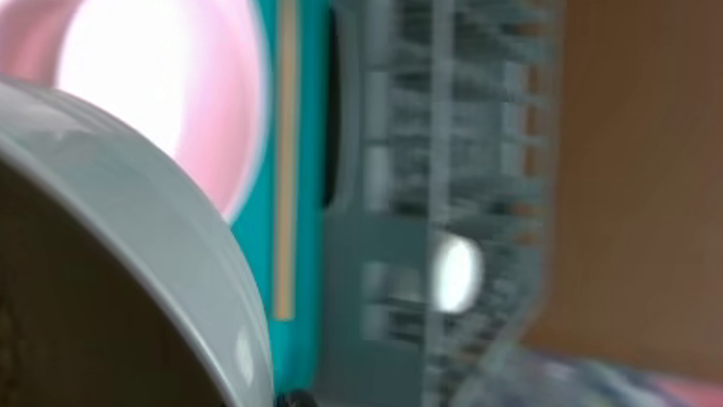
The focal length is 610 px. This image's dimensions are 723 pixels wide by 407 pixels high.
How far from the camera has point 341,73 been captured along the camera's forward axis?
439 millimetres

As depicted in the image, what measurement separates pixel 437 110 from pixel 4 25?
28.1 cm

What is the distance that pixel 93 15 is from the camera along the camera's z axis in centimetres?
25.2

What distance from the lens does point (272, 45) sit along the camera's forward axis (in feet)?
1.31

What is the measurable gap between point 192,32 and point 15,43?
0.11 meters

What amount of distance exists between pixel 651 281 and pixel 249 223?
0.80 m

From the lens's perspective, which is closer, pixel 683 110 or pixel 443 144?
pixel 443 144

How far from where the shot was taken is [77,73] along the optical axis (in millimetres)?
245

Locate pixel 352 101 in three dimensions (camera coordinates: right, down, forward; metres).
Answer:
(-0.008, -0.074, 0.440)

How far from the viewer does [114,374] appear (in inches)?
4.18

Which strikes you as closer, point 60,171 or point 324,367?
point 60,171

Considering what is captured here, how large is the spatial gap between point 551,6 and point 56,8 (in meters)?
0.74

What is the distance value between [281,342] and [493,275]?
48.9 cm

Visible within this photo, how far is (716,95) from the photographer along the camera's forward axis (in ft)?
3.10

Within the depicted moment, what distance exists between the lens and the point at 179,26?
0.30 meters

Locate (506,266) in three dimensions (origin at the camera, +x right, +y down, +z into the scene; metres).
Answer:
(0.198, 0.089, 0.885)

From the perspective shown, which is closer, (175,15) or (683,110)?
(175,15)

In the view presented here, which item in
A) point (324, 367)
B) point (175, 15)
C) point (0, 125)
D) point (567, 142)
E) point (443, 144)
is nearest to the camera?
point (0, 125)

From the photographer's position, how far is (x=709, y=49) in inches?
37.27

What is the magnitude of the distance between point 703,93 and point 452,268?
2.271ft

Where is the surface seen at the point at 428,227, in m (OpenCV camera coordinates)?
(0.044, 0.017, 0.430)

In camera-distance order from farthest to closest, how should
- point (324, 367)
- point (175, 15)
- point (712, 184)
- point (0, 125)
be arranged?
1. point (712, 184)
2. point (324, 367)
3. point (175, 15)
4. point (0, 125)

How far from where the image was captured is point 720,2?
939 millimetres
